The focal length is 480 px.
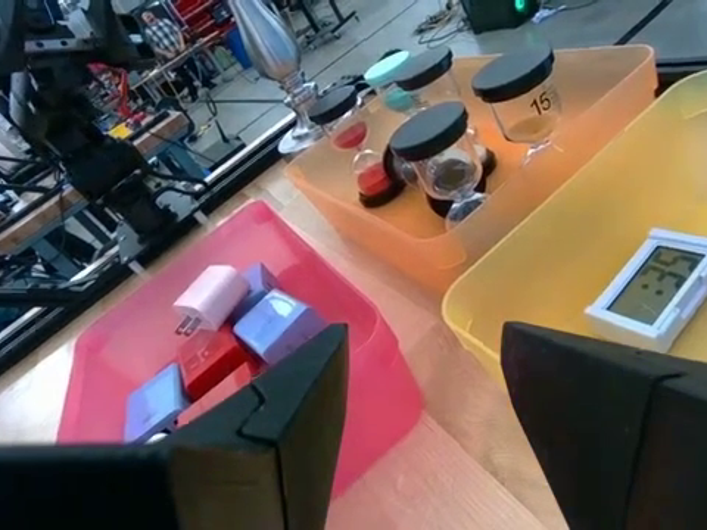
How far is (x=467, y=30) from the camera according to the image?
349.6 centimetres

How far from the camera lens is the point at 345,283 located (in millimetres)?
248

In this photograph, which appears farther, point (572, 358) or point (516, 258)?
point (516, 258)

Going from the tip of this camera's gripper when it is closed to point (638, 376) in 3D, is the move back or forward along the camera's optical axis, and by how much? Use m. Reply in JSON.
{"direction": "back", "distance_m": 0.048}

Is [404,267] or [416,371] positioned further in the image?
[404,267]

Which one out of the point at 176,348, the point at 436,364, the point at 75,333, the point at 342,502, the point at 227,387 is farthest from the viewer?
the point at 75,333

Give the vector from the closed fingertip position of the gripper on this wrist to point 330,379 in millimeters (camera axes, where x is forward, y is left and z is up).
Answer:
(-22, 22, -2)

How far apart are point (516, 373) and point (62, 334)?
0.682 meters

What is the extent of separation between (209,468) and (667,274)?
224 millimetres

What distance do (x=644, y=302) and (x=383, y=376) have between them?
120 millimetres

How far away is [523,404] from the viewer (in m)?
0.092

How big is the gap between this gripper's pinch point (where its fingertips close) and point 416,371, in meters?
0.170

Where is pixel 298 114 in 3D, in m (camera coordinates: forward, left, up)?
(0.602, 0.067, 0.188)

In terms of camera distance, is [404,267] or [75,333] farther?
[75,333]

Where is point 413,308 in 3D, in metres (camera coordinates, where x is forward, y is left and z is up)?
(0.314, -0.040, -0.029)

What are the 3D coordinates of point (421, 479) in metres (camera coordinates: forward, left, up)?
(0.221, -0.032, -0.100)

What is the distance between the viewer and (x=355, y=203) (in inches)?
18.62

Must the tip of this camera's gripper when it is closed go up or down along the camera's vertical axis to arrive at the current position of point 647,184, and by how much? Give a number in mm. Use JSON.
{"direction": "up", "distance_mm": 59}

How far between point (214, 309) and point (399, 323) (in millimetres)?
140

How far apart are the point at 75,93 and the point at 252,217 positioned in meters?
0.248

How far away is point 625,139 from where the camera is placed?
21.7cm

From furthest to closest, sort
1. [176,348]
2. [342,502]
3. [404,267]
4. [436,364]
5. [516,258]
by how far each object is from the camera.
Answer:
[176,348], [404,267], [436,364], [342,502], [516,258]

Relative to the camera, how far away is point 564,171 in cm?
26.8

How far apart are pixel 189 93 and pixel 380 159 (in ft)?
15.587

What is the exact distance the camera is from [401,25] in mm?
4148

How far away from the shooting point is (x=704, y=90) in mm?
220

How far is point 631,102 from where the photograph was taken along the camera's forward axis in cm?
25.8
